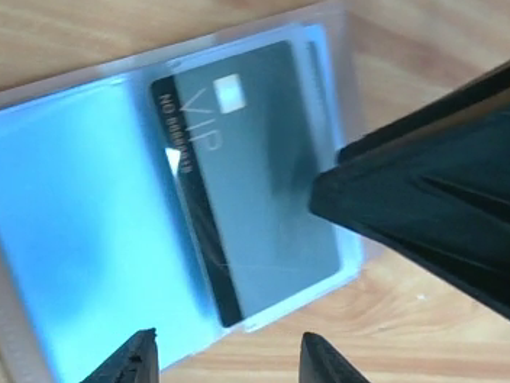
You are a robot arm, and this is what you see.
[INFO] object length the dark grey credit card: 0.09 m
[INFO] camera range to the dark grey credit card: 0.20 m
